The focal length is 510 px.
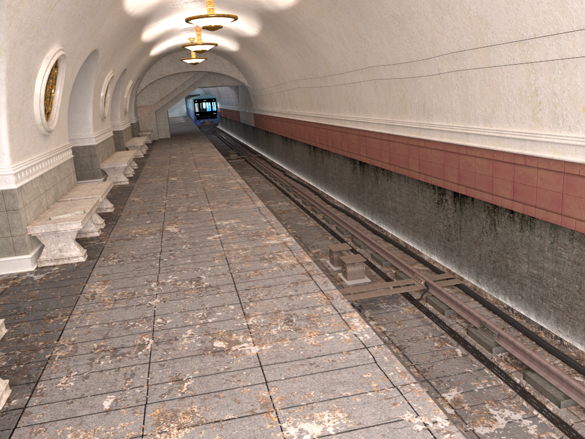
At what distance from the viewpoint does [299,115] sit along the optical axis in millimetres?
15823

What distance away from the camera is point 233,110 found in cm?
3406

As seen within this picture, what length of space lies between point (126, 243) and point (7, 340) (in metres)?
2.72

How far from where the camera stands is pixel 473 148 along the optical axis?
21.7 feet

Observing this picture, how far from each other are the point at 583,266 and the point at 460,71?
113 inches

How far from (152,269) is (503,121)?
4.38 meters

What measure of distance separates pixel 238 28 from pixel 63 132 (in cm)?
816

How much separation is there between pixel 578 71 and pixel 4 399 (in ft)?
17.5

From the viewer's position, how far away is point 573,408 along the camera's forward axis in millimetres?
4422

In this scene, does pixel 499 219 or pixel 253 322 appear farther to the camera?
pixel 499 219

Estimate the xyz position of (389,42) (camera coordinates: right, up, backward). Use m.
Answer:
(1.54, 2.80, -8.02)

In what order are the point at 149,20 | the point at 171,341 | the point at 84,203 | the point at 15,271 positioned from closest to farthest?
the point at 171,341 → the point at 15,271 → the point at 84,203 → the point at 149,20

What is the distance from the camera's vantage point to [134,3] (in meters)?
9.40

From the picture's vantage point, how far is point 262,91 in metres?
21.3

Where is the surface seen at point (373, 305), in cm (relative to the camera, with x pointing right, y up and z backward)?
(114, -120, -708)

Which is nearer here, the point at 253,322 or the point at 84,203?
the point at 253,322

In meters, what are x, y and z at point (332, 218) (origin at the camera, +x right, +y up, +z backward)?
(0.89, 0.03, -11.15)

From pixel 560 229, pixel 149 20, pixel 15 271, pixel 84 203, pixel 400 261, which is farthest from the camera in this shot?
pixel 149 20

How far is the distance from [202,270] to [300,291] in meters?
1.31

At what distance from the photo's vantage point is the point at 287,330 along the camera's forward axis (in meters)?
3.99

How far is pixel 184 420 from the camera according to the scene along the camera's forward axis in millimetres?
2945

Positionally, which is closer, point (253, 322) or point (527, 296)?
point (253, 322)

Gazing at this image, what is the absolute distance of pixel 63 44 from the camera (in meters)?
7.14
